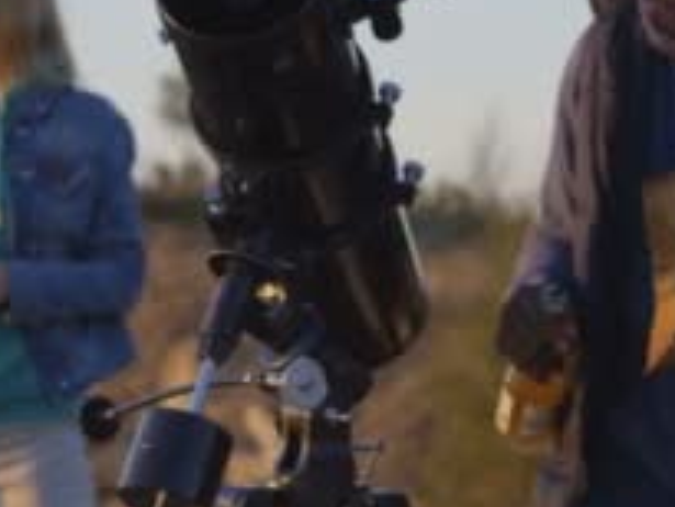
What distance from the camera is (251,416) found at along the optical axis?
13.8 m

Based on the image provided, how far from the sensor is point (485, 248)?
15.2 metres

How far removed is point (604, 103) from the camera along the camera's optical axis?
4.80 metres

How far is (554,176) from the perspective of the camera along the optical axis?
16.3 feet

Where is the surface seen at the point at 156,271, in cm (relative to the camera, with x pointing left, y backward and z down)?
(96, -1727, 10)

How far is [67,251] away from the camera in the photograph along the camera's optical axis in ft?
23.2

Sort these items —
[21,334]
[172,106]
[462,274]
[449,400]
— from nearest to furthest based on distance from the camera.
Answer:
1. [21,334]
2. [449,400]
3. [462,274]
4. [172,106]

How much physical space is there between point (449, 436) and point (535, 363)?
733 cm

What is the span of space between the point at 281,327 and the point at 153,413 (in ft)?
1.00

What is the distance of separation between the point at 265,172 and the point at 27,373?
250cm

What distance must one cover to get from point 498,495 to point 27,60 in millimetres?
4550

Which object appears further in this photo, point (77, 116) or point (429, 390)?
point (429, 390)

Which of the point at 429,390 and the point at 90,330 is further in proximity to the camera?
the point at 429,390

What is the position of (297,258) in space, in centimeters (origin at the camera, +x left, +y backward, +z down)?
(5, -447, 1)

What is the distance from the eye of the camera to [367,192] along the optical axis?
4.56 metres

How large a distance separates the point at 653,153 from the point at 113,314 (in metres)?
2.44

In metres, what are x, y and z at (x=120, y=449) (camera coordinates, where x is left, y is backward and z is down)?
(0.98, -14.73, 0.88)

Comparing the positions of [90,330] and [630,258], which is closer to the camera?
[630,258]

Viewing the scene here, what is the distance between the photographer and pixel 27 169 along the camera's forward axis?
23.1 feet

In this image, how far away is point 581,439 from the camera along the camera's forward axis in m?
4.73

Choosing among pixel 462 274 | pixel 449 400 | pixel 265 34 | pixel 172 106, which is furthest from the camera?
pixel 172 106

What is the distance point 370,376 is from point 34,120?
2.61 m

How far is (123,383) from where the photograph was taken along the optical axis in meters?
15.8
